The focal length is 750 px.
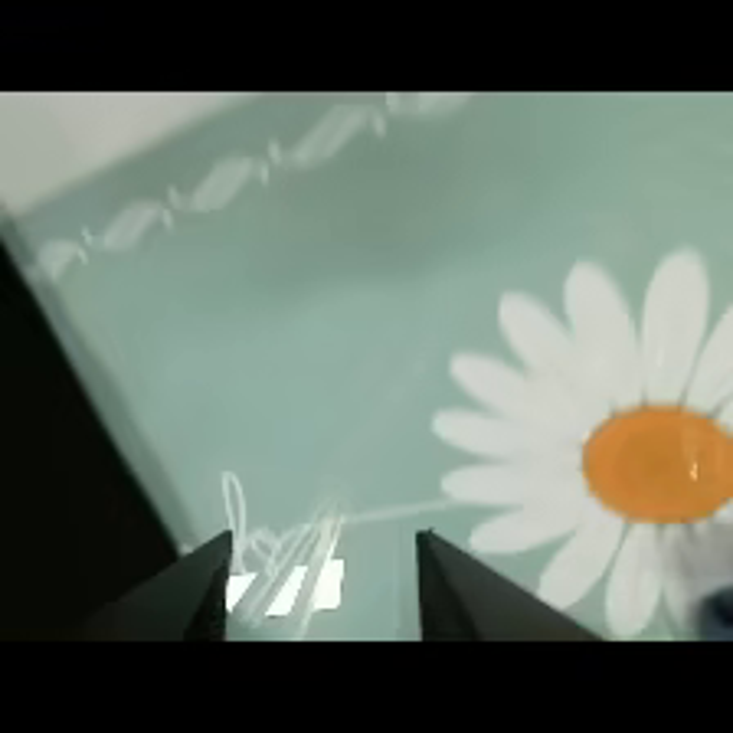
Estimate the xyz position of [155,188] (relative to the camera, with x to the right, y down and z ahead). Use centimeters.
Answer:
(-4.9, -6.6, 22.4)

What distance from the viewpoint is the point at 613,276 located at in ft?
0.618

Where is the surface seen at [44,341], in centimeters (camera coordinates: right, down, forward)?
(-9.7, -2.3, 26.5)

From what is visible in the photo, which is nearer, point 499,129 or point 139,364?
point 499,129

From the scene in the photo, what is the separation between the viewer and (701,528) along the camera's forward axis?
20.6cm

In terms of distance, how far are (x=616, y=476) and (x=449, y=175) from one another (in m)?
0.094

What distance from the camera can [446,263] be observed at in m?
0.201

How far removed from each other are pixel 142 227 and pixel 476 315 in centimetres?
10.6

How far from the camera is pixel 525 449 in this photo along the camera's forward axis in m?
0.214

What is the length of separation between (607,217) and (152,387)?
15.1cm

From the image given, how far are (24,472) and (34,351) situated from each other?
56mm

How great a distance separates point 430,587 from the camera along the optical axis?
18.0 cm

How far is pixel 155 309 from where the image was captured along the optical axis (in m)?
0.241

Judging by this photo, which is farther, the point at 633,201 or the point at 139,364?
the point at 139,364

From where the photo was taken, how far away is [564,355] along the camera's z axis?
0.655 ft

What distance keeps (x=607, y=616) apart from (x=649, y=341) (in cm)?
8.7

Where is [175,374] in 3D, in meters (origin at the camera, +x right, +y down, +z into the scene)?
(-0.047, -0.011, 0.248)

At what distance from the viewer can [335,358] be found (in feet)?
0.732

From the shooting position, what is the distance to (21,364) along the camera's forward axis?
27.2 cm

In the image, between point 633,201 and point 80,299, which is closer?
point 633,201

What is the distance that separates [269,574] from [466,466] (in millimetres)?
89
